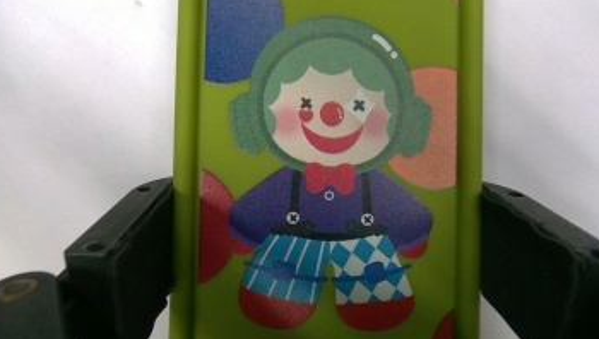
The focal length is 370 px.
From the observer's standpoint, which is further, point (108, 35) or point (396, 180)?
point (108, 35)

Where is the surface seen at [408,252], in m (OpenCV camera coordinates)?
(0.023, 0.018, 0.079)

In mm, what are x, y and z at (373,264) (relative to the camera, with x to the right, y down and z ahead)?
(16, 20, 79)

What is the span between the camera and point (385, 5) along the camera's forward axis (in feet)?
0.269

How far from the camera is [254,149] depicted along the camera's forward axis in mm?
80

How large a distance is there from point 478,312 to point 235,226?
54 millimetres

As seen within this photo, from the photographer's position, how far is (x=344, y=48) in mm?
81

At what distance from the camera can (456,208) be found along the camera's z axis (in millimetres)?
80

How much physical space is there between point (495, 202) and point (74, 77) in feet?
0.364

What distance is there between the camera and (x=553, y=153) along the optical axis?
0.335 feet

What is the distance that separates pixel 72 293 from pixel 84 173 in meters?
0.053

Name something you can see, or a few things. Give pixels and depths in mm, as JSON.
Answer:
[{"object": "green phone case", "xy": [331, 137], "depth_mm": 80}]

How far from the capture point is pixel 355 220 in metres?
0.079

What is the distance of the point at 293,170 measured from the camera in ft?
0.261

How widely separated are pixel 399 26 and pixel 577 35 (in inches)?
2.30

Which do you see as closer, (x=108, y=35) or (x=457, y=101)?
(x=457, y=101)

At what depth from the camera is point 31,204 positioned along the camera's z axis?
10.0cm
